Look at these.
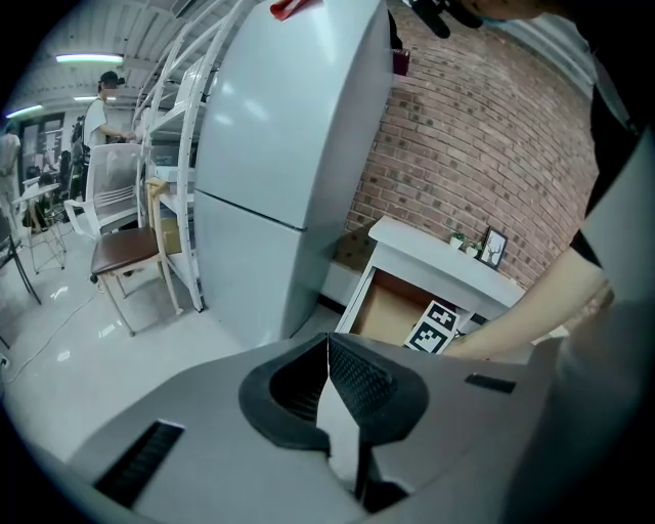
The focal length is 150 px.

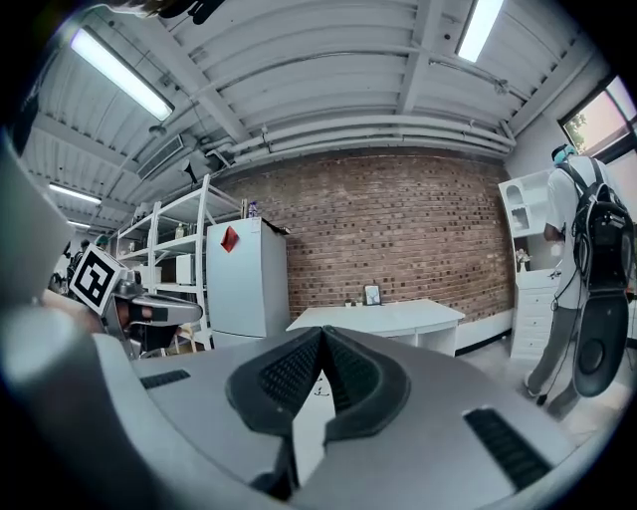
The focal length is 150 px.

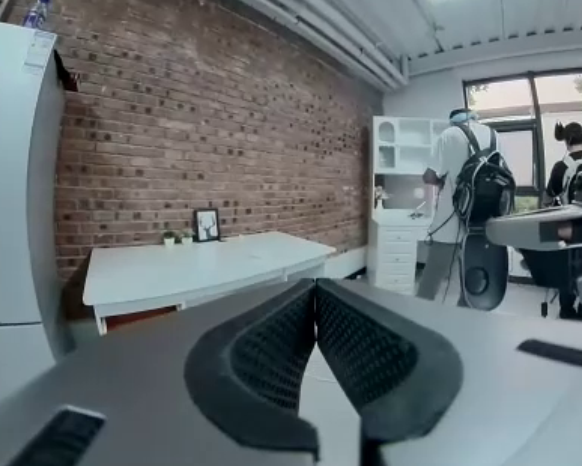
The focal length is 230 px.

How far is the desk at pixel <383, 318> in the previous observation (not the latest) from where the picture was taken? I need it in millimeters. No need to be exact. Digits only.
1014
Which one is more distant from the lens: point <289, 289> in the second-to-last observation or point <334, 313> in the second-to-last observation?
point <289, 289> in the second-to-last observation
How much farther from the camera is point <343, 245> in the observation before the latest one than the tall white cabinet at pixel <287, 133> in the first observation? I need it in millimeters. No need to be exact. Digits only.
1230
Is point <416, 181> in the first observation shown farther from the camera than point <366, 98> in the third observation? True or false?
false
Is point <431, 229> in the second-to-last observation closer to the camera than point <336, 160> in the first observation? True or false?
false
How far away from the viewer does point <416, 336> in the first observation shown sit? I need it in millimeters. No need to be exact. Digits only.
241
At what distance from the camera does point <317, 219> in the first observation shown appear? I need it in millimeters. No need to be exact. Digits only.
423
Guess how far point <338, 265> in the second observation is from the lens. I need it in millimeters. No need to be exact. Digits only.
1500
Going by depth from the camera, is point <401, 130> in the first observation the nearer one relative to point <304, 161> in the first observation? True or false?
false
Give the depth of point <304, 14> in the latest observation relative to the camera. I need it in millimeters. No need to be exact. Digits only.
1252
